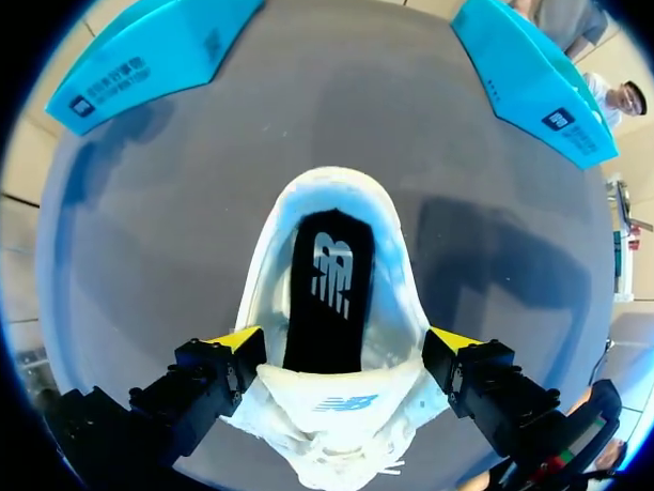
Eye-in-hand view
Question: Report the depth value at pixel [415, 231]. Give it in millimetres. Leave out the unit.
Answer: 203

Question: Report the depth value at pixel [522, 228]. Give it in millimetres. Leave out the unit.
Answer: 213

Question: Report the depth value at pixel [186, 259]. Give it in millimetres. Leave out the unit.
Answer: 189

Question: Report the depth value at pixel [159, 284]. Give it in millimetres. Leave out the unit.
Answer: 185

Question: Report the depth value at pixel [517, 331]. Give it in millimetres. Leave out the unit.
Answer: 201

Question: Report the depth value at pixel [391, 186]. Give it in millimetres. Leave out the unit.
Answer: 206

